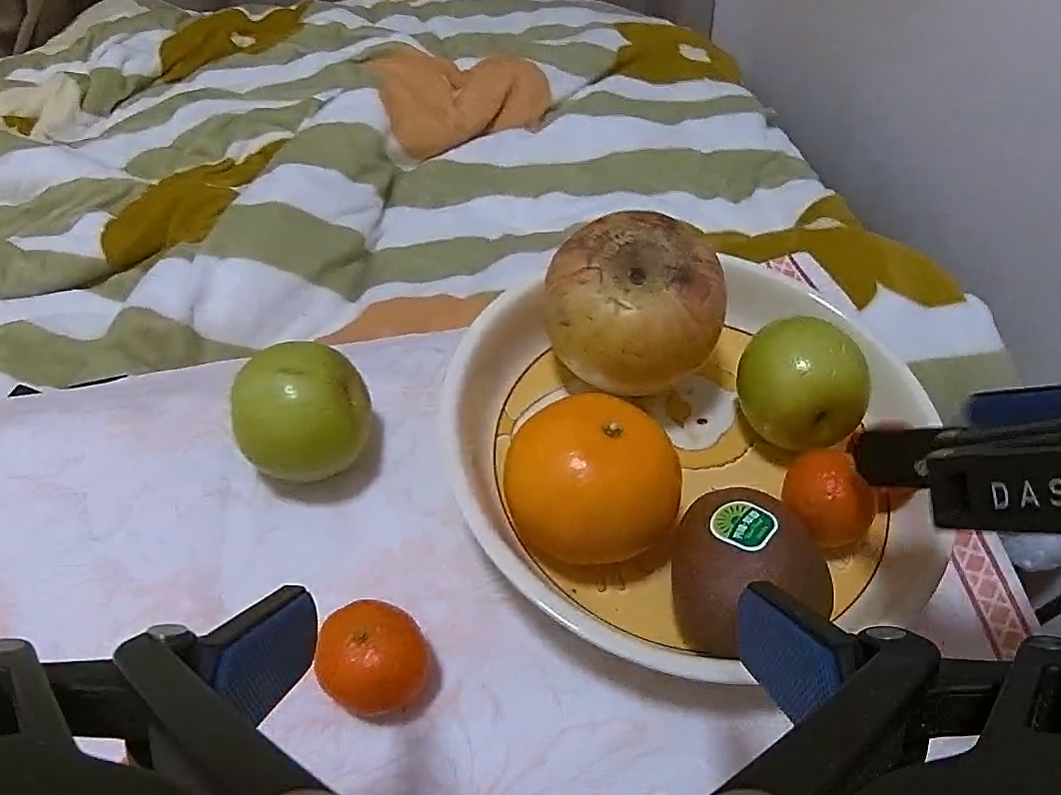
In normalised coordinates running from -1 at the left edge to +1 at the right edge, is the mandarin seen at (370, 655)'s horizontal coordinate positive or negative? negative
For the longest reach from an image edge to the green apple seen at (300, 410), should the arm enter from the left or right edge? right
